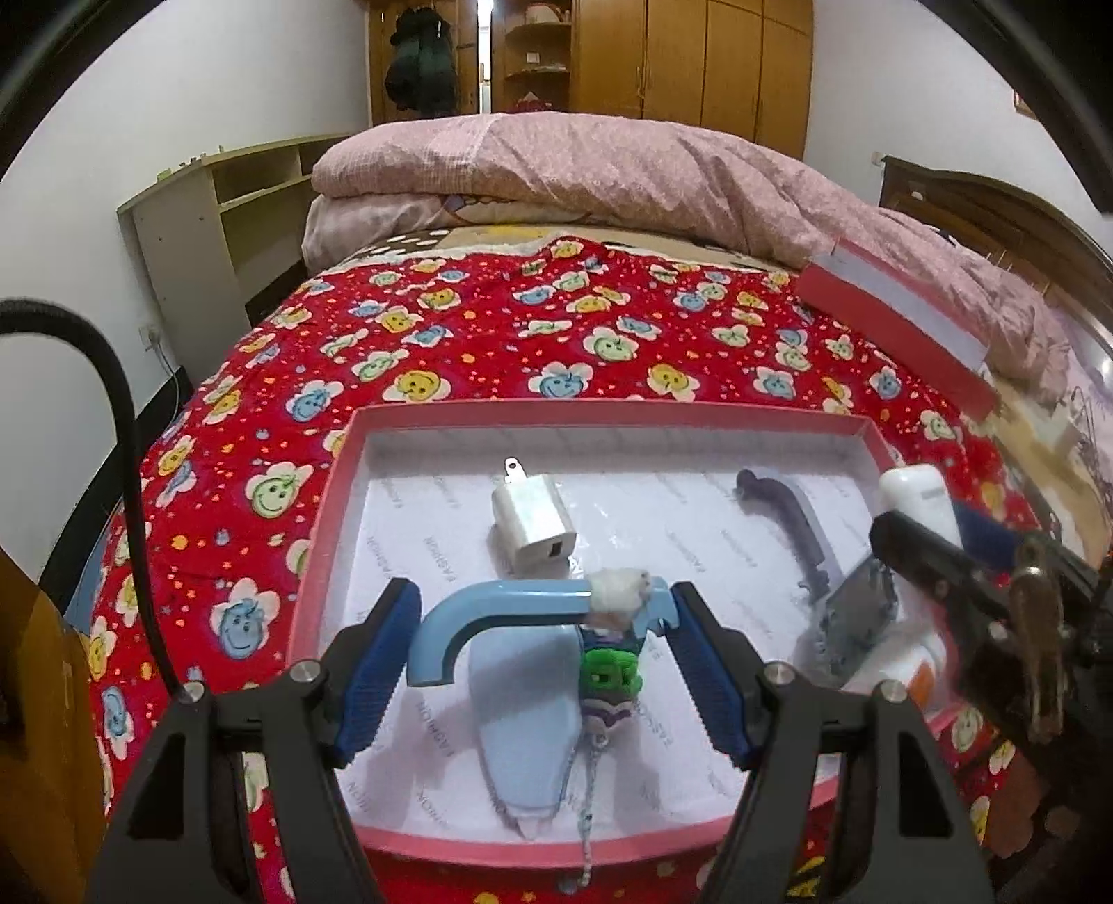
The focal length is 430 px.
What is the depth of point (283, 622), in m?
0.15
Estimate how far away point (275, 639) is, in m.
0.15
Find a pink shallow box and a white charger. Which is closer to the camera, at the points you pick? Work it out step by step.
Pink shallow box: at (643, 472), depth ≈ 20.4 cm
White charger: at (531, 516), depth ≈ 16.0 cm
Depths: 16.0 < 20.4
Closer: white charger
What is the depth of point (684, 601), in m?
0.10
